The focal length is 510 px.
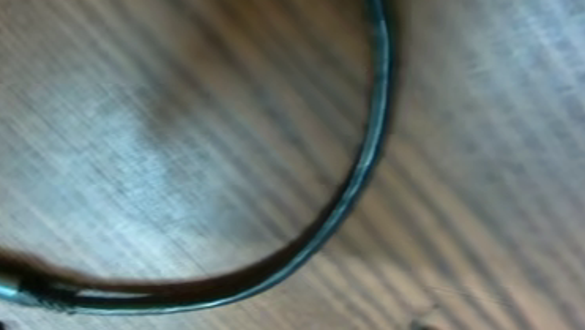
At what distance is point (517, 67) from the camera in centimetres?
10.4

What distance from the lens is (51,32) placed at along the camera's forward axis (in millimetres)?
105

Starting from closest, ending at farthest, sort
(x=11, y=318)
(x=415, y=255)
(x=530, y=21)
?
(x=530, y=21) < (x=415, y=255) < (x=11, y=318)

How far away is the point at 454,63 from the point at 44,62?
0.283 ft

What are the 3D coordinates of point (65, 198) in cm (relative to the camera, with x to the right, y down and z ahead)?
(-5.9, 0.9, 12.5)

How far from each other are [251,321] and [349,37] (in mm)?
83

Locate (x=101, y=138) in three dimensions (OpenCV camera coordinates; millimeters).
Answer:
(-45, -6, 116)

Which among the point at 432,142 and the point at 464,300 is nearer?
the point at 432,142

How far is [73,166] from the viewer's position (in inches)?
4.74

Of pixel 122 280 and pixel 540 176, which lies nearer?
pixel 540 176

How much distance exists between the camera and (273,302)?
0.455ft

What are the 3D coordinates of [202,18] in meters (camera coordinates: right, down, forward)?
(-0.018, -0.029, 0.101)

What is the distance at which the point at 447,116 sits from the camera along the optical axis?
11.0 centimetres

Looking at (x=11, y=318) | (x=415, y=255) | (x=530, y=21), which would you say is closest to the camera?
(x=530, y=21)

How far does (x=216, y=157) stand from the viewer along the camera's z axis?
0.12 m

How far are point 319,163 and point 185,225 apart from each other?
3.8 centimetres

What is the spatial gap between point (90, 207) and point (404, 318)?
8.6cm

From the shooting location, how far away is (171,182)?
4.77 inches

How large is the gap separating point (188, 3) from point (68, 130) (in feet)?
0.14

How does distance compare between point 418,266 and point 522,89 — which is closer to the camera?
point 522,89

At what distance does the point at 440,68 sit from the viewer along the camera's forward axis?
4.13 inches

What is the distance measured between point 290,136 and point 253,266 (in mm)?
38

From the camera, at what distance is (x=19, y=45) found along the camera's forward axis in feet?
0.35
